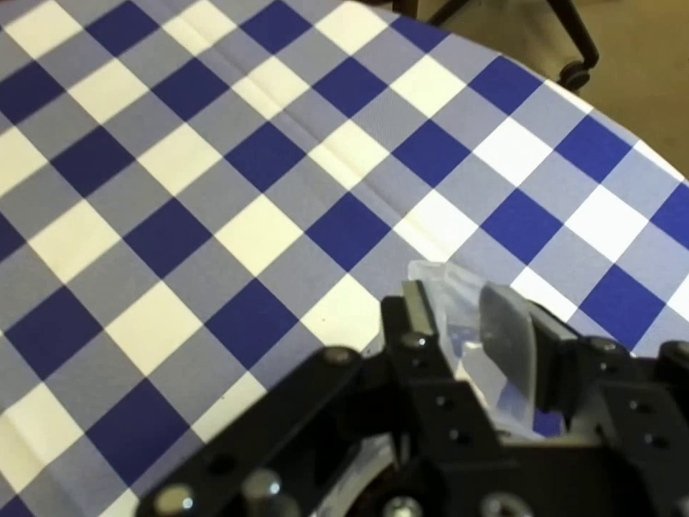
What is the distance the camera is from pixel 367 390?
0.389 feet

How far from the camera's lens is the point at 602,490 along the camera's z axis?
8.3 centimetres

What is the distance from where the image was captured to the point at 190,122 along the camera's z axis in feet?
1.287

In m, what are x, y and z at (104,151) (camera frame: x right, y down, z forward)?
(-0.171, -0.077, 0.383)

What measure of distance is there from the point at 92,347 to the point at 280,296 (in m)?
0.117

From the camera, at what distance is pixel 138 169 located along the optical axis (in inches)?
14.83

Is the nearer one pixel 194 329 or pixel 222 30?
pixel 194 329

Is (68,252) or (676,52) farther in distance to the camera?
(676,52)

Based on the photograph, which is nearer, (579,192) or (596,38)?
(579,192)

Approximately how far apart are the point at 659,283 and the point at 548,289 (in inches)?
3.00

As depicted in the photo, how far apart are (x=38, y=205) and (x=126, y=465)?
187 mm

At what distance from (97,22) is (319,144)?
212 mm

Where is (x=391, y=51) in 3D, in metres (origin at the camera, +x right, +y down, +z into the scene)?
(0.038, -0.165, 0.419)

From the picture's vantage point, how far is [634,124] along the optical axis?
1.376 meters

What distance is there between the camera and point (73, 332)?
0.332m

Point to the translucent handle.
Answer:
[457, 284]

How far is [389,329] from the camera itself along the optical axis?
137mm

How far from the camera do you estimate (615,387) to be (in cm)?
10.0
